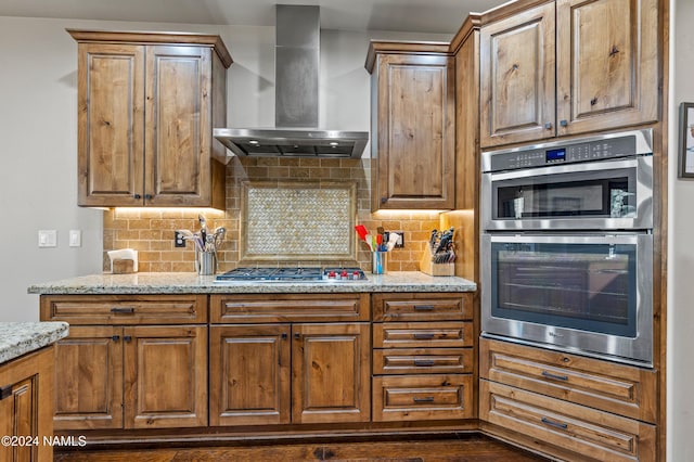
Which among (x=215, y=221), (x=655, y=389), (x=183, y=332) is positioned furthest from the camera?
(x=215, y=221)

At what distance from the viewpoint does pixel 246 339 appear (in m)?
2.22

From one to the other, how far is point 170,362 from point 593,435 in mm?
2234

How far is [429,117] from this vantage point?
2611 mm

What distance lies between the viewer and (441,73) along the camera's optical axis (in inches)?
103

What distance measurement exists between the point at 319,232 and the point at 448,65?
1.47 metres

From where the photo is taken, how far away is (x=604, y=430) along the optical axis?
1.90m

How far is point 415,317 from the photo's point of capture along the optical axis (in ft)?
7.51

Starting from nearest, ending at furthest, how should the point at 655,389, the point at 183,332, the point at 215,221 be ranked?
1. the point at 655,389
2. the point at 183,332
3. the point at 215,221

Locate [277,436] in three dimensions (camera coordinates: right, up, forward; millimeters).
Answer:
(-406, -1194, 2275)

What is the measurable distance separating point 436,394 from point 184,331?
1484 mm

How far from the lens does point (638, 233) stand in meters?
1.82

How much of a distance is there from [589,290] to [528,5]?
60.7 inches

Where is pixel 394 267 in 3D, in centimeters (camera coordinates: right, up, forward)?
(36, -28, 297)

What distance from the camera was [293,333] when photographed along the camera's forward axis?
7.34 feet

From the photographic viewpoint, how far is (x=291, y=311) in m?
2.24

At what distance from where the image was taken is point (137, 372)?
7.14 ft

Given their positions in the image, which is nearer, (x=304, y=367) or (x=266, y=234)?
(x=304, y=367)

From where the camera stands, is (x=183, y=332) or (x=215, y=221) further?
(x=215, y=221)

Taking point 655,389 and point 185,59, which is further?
point 185,59

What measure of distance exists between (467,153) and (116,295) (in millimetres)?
2208

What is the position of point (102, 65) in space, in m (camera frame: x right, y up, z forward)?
(-1.55, 1.05, 2.49)

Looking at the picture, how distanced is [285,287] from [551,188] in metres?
1.54
